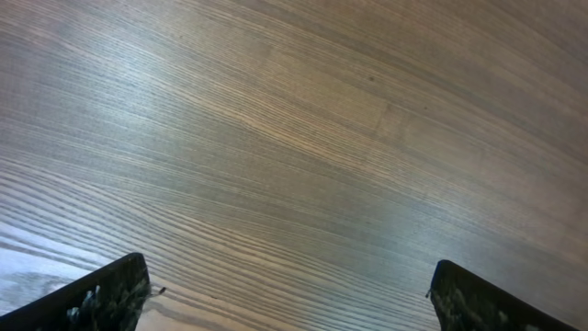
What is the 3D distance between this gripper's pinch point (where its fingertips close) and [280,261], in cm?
29.4

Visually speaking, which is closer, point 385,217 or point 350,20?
point 350,20

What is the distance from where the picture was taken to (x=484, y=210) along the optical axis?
17.11 inches

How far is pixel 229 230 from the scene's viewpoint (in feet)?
1.180

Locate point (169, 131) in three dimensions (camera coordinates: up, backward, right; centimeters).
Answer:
(3.9, -33.7, -14.2)

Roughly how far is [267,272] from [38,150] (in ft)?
0.944

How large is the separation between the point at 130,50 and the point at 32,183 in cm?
17.5

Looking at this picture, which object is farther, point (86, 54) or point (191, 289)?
point (191, 289)

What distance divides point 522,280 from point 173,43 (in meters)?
0.598

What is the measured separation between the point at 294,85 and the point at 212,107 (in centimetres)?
10.0

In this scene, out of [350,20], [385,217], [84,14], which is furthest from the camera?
[385,217]

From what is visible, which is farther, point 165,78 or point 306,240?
point 306,240

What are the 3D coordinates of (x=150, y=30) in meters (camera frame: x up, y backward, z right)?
(0.149, -0.324, -0.159)

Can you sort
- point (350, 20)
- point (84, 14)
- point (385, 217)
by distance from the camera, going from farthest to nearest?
point (385, 217), point (350, 20), point (84, 14)

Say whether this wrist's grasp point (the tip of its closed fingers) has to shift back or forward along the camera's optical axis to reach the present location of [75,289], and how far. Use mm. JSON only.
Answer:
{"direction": "back", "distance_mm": 28}

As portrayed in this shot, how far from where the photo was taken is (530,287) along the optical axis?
465 mm

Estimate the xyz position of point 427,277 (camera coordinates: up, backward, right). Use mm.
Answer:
(-158, -423, 190)

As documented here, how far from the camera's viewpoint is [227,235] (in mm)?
360

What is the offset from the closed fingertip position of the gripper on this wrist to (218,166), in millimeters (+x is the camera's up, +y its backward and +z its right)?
(33, -256, -89)

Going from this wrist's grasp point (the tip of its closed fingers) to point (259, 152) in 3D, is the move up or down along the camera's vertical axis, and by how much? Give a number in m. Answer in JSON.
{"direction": "up", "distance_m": 0.051}

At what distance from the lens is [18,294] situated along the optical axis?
0.319m

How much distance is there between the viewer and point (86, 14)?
1.019 feet

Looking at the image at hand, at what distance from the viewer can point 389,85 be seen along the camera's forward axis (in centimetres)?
38.7

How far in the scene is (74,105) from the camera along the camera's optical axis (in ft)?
1.033

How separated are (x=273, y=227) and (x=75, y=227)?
21.9 cm

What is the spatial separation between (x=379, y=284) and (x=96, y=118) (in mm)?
405

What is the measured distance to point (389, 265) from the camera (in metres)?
0.409
